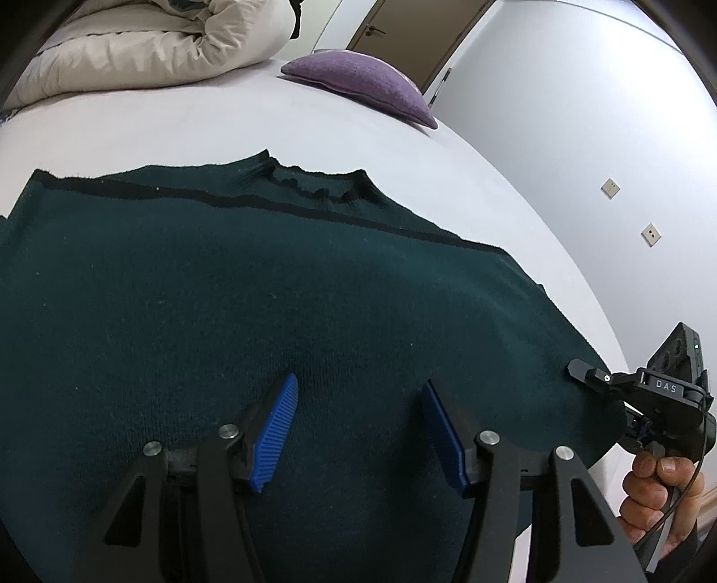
Along the viewing direction, how far away is the purple cushion seen at (x=366, y=81)? Use centimeters.
47.8
Compute the depth of point (x=412, y=402) in camera coordinates. Use centimeters.
12.1
Depth of point (x=358, y=393) from the viewer? Use centimeters.
11.5
How far from the camera would you say point (x=577, y=367) is? Use centimeters.
18.7
What is the depth value of the white bed seen at (x=179, y=122)? Use centimeters.
19.1
Which lies at the greater depth: point (x=416, y=163) or point (x=127, y=267)?
point (x=416, y=163)
Who is nearer to the camera, point (x=351, y=354) or point (x=510, y=208)?
point (x=351, y=354)
